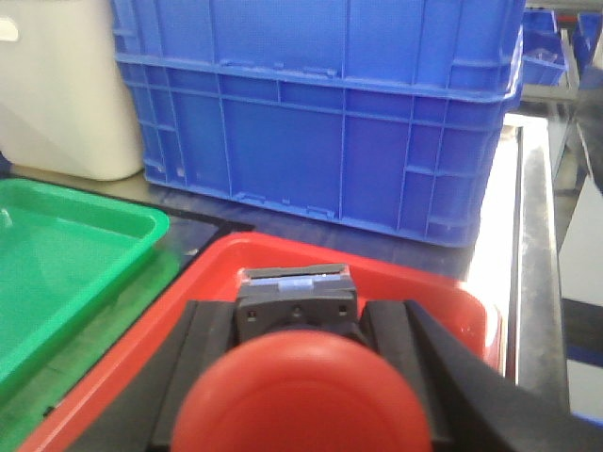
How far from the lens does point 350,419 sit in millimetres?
73

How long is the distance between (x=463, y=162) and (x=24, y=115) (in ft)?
1.69

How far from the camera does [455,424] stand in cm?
8.2

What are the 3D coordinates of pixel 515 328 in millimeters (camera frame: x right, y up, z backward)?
(166, -90, -362)

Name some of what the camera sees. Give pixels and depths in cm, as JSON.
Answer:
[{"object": "red button", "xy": [301, 399], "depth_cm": 7.3}, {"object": "red tray", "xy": [235, 264], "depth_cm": 44.5}]

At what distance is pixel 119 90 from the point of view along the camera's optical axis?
0.55m

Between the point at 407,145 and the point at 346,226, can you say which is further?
the point at 346,226

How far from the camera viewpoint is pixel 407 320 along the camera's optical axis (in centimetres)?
11.0

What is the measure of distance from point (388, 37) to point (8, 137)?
50.9 cm

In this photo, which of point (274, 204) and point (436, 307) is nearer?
point (436, 307)

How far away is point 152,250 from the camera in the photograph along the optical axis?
0.48m

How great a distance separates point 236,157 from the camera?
1.730 ft

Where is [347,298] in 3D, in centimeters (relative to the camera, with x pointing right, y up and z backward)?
(1.1, -2.1, -11.0)

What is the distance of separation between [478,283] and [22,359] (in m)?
0.38

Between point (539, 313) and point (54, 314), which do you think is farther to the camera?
point (54, 314)

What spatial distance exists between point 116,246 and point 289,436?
1.502 ft

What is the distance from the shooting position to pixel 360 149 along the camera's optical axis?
461 mm

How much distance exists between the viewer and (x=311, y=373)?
0.07 meters
